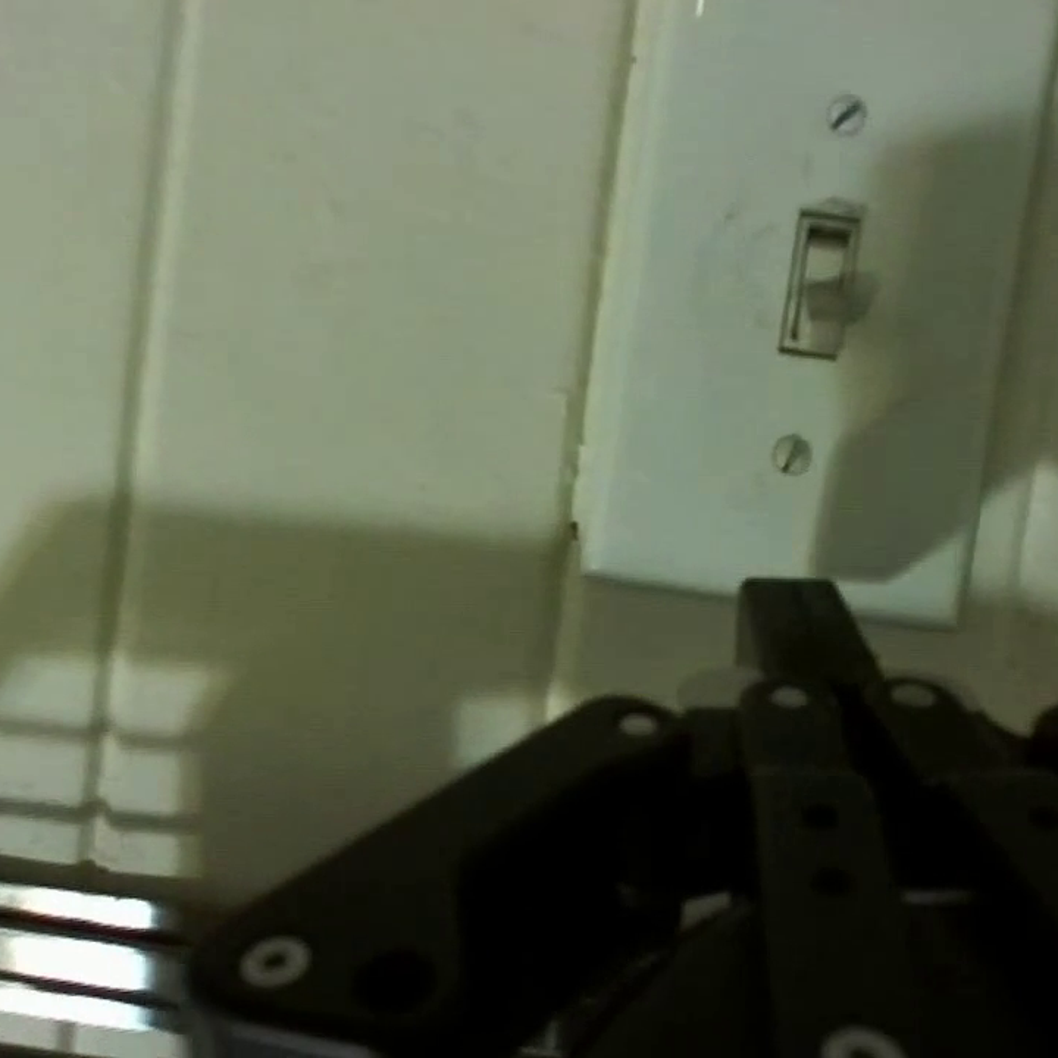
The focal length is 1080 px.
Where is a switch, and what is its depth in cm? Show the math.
Position in the image: (820, 287)
Edges: (816, 358), (835, 209)
Size in pixels = √((835 - 816)² + (358 - 209)²) = 150 px
True size ≈ 2.6 cm
Distance from the camera = focal length × true size / size in pixels = 1080 × 2.6 / 150 = 18.7 cm
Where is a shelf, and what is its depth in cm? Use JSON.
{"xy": [65, 957], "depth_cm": 20.2}
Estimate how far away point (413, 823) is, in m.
0.103
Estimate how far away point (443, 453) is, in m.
0.201
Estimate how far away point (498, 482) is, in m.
0.201
